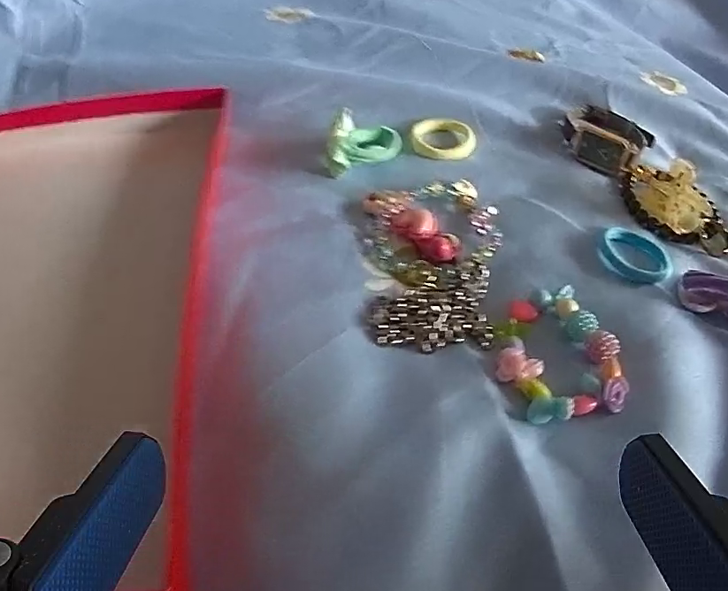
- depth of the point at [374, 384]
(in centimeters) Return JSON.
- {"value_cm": 20.0}
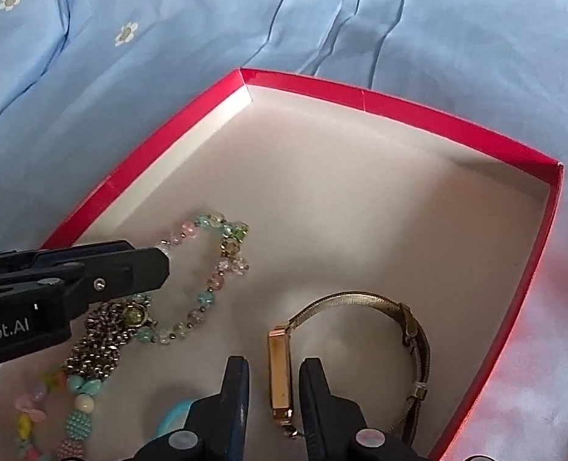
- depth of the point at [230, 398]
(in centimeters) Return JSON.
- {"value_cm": 9.0}
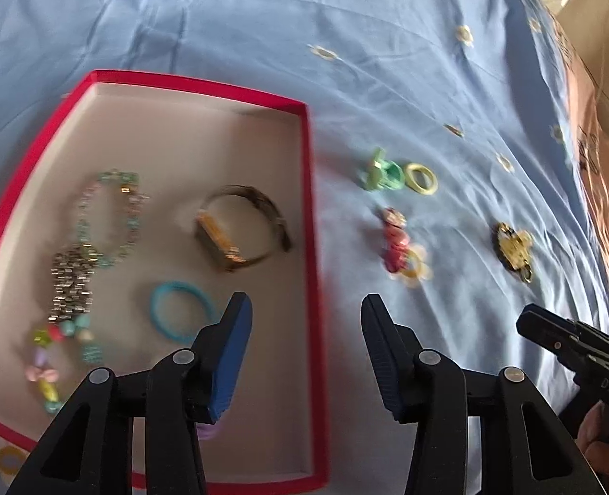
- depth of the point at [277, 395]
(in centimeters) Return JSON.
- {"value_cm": 15.3}
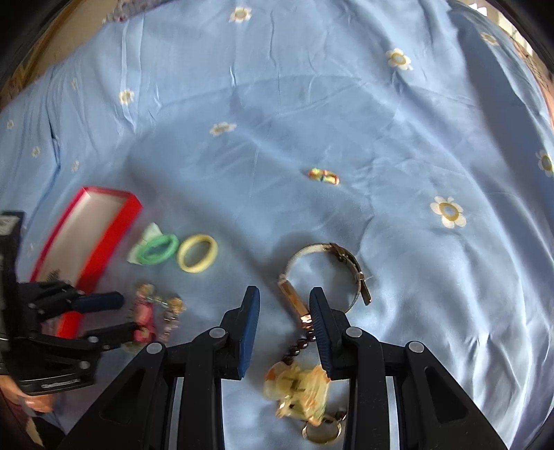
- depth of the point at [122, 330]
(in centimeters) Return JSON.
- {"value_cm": 12.6}
